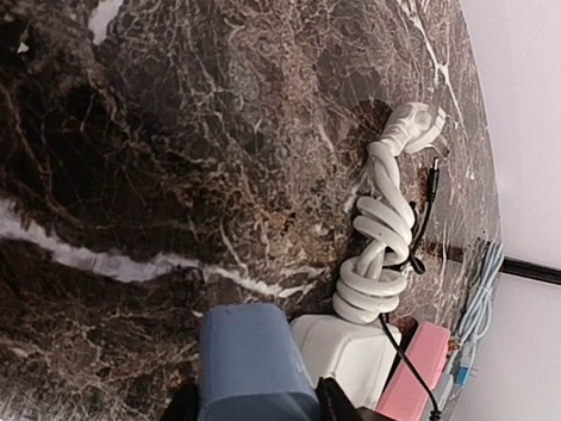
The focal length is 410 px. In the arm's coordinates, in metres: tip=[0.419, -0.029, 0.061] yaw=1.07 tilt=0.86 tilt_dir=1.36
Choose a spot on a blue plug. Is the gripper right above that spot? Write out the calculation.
Blue plug: at (253, 390)
Where the gripper would land: (153, 334)
Gap right in the image: about -0.011 m, after correcting for the viewing angle (in raw pixels, the point is right of the landing spot)
Gap up in the image: about 0.013 m, after correcting for the viewing angle (in raw pixels, the point is below the landing spot)
Image right, in the arm's axes = (cos(yaw), sin(yaw)) = (cos(1.07), sin(1.07)) = (0.480, 0.877)
Image up, in the arm's axes = (-sin(yaw), cos(yaw)) = (-0.877, 0.480)
Move = gap right * image right + gap up * image up = -0.011 * (0.480, 0.877) + 0.013 * (-0.877, 0.480) = (-0.017, -0.003) m
New position = tip + move = (0.419, -0.029) + (-0.017, -0.003) = (0.402, -0.032) m
Distance to move = sqrt((-0.017)^2 + (-0.003)^2) = 0.017 m
Lined up (within 0.02 m)? 0.017 < 0.02, so yes
